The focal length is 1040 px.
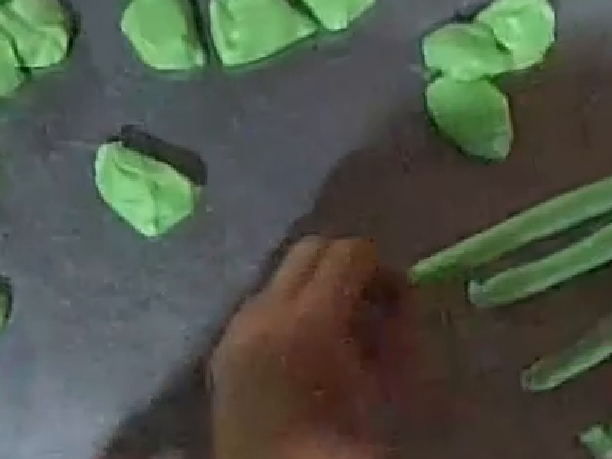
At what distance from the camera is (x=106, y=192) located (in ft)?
1.74

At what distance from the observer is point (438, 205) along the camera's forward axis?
57.1 cm

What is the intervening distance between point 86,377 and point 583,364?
247 mm

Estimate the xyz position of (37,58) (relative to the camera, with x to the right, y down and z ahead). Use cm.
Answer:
(-14.0, -8.9, 53.7)

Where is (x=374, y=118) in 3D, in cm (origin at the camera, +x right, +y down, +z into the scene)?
(3.7, -6.1, 56.5)

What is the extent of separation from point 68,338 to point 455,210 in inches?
8.54

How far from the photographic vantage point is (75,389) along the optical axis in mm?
521

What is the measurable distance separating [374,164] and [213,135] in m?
0.09

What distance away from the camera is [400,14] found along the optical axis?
562 millimetres

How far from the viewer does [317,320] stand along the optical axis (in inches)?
17.41

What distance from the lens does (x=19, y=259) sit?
531 millimetres

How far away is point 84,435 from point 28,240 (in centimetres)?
10.2

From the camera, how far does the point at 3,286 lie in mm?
523

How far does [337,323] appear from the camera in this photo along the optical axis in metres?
0.45

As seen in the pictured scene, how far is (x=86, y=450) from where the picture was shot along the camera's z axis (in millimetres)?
516

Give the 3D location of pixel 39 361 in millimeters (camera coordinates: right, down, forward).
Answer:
(-132, 65, 519)
